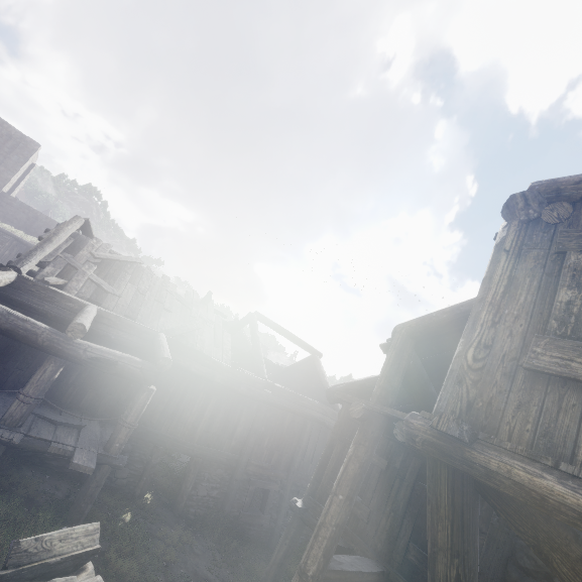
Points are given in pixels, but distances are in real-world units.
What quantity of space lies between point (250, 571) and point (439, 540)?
10.0 meters

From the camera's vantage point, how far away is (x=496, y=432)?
2645mm

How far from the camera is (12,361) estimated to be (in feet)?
29.6

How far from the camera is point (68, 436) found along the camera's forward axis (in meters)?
8.00

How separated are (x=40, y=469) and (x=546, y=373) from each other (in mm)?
11857

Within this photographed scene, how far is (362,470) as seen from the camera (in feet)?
18.2

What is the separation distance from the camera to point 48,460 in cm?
928

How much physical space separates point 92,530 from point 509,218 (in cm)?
802

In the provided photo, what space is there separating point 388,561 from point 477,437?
6.02 metres

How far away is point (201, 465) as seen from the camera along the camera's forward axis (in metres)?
11.4

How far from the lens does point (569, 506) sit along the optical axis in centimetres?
208

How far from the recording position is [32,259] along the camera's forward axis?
1023 cm

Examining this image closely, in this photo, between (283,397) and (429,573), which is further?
(283,397)

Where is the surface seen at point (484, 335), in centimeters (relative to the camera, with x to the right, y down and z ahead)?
(186, 43, 309)

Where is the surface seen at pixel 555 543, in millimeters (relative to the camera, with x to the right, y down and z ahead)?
(1990, 1904, 2411)

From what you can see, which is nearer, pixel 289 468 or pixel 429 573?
pixel 429 573

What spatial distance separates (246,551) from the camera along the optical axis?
36.7ft

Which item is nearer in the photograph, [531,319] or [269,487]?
[531,319]

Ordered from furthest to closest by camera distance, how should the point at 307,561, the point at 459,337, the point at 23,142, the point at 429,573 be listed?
the point at 23,142 > the point at 459,337 > the point at 307,561 > the point at 429,573

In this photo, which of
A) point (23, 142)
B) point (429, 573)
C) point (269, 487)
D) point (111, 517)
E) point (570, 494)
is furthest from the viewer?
point (23, 142)

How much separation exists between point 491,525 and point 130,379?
26.7 feet

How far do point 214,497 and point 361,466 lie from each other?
836cm

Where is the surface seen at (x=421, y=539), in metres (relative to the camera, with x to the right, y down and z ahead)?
(2.62, 5.01, 6.45)
